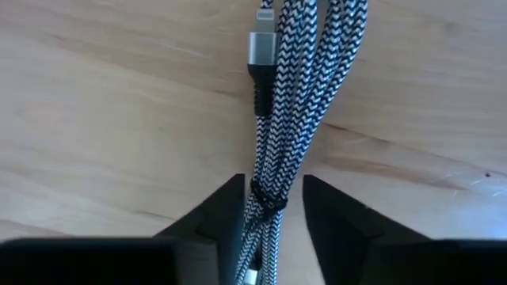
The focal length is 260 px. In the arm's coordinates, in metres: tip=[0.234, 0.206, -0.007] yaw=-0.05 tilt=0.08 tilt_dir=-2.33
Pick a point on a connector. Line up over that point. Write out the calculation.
Connector: at (263, 40)
Spot straight below the gripper: (277, 184)
Error right in the image ~ -0.007 m
Error up in the image ~ 0.057 m
Image right, in the arm's axes = (cos(yaw), sin(yaw)) = (cos(-0.05), sin(-0.05)) = (0.999, -0.050)
Image up, in the arm's axes = (-sin(yaw), cos(yaw)) = (0.050, 0.999)
Move = error right * image right + error up * image up = -0.007 * (0.999, -0.050) + 0.057 * (0.050, 0.999) = (-0.004, 0.057) m
New position = tip + move = (0.234, 0.206) + (-0.004, 0.057) = (0.230, 0.263) m
Length of the move = sqrt((-0.004)**2 + 0.057**2) = 0.057 m
Lined up before the move (within 0.02 m)? 0.057 >= 0.02, so no
